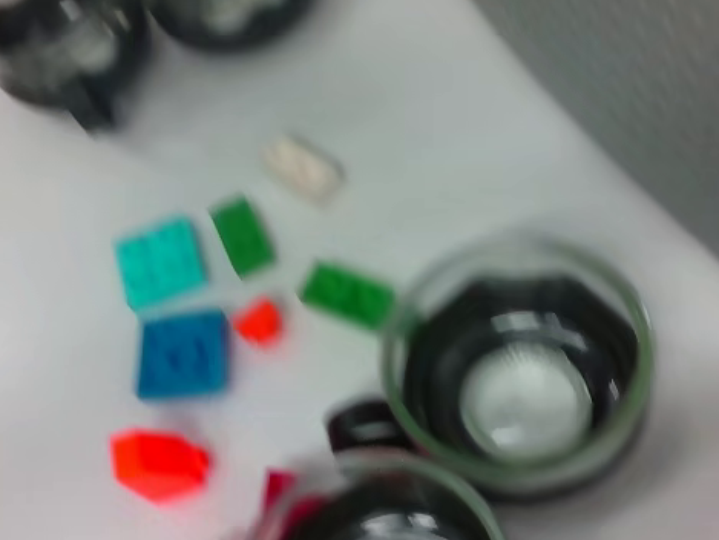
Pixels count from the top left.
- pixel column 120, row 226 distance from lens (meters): 0.380
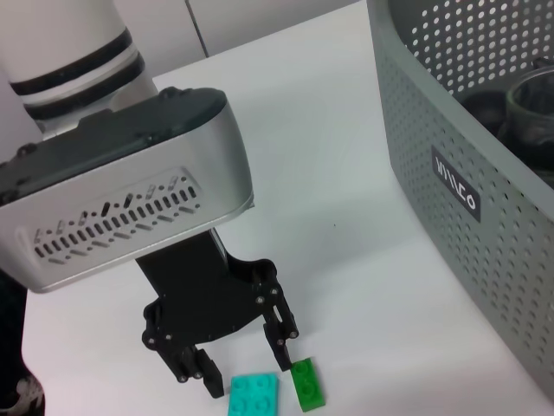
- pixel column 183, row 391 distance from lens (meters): 0.374
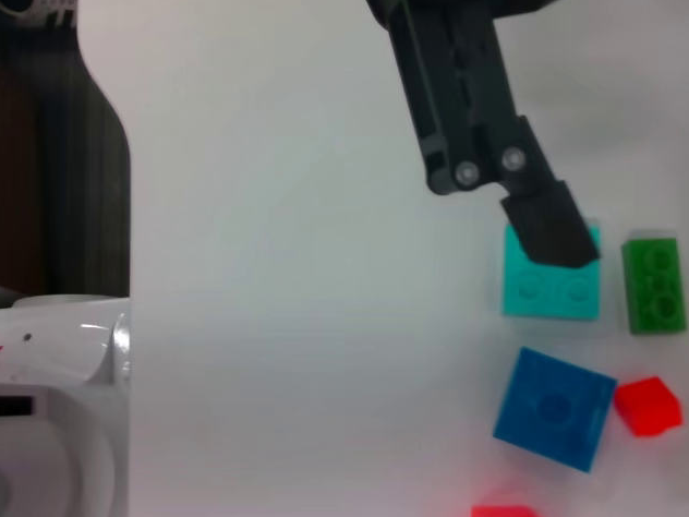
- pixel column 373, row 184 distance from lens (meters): 0.251
